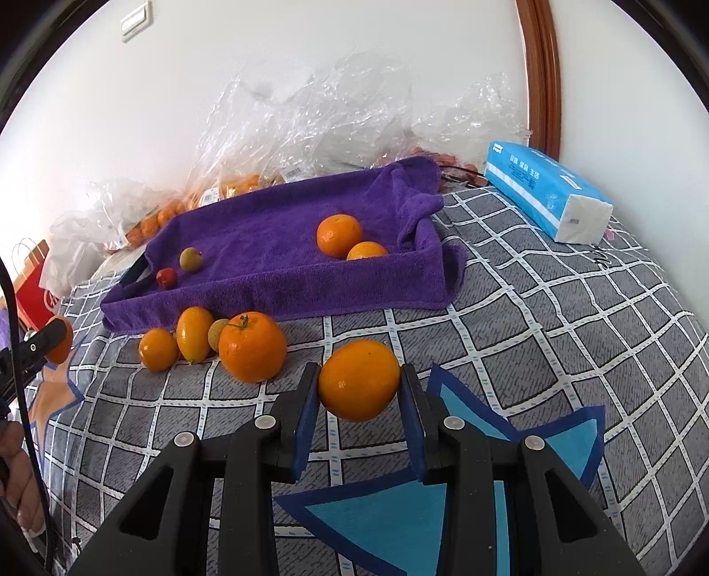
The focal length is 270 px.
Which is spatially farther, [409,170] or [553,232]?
[409,170]

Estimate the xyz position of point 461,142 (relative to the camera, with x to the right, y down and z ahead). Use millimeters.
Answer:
(165, -256, 364)

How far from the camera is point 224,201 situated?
0.33 meters

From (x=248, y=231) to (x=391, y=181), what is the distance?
181 mm

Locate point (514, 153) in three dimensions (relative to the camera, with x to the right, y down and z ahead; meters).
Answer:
(0.176, -0.168, 0.239)

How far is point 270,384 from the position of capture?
151 millimetres

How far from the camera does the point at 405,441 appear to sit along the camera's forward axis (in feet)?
0.39

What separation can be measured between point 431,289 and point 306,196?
231 millimetres

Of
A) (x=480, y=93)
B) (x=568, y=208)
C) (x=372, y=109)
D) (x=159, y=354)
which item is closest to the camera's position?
(x=159, y=354)

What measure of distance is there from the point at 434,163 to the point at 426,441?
0.34 m

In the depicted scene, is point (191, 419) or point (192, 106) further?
point (192, 106)

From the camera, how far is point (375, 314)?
0.18 meters

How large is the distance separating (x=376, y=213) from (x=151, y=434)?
29.3 centimetres

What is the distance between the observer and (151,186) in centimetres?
43.4

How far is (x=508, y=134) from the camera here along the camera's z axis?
33.9 cm

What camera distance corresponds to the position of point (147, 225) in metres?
0.38

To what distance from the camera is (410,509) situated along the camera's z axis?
0.09m

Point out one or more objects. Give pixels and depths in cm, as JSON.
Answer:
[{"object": "small red fruit", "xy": [167, 278], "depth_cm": 23.2}]
